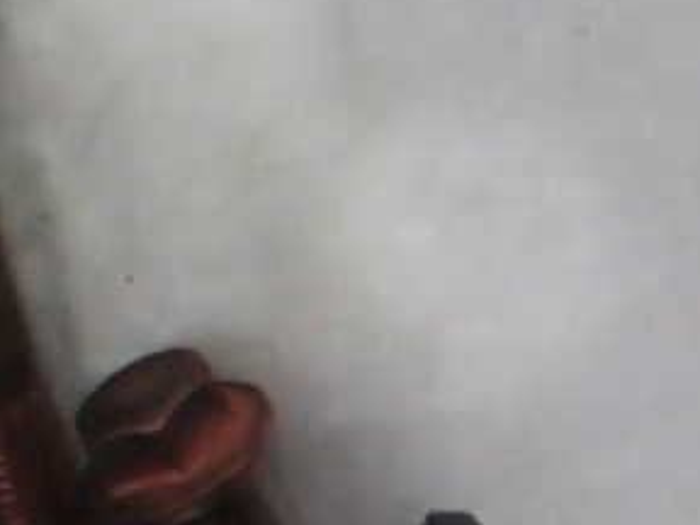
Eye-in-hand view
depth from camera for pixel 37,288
Close to 0.103 metres.

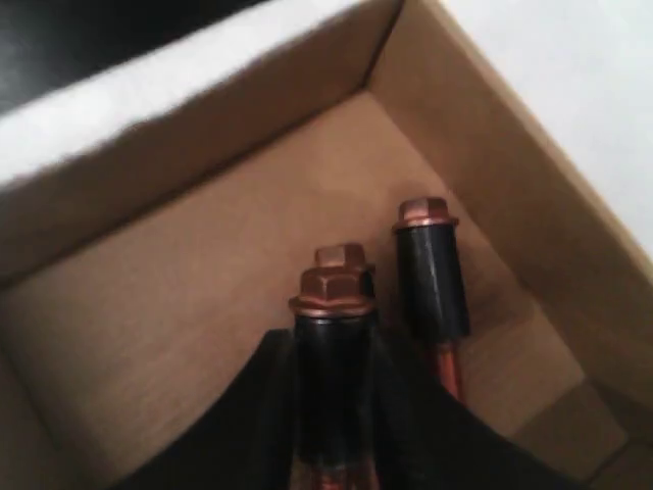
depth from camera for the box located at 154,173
Close to 0.149 metres.

